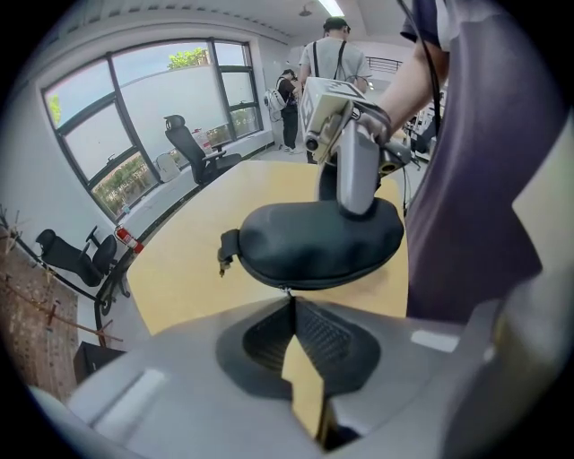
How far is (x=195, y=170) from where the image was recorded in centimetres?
118.2

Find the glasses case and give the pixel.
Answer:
[314, 242]

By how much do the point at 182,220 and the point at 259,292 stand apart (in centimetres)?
32.4

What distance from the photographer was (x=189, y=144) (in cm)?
108.8

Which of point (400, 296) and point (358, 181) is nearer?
point (358, 181)

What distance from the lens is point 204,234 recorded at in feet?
0.942

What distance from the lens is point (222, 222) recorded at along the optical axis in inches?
11.99

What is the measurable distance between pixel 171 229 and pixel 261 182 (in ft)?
0.998

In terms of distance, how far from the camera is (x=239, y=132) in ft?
7.855

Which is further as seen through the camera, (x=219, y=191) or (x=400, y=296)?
(x=219, y=191)

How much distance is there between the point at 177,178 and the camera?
1579 mm

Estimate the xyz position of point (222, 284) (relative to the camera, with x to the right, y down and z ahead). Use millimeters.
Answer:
(-115, 97, 208)

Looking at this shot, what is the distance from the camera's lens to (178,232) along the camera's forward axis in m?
0.303

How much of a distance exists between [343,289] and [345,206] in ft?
0.479

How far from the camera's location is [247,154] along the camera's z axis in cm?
252.5

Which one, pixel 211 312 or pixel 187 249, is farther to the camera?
pixel 187 249

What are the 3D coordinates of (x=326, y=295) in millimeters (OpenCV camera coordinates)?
(52, 97, 181)

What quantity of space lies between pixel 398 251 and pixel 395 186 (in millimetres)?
233
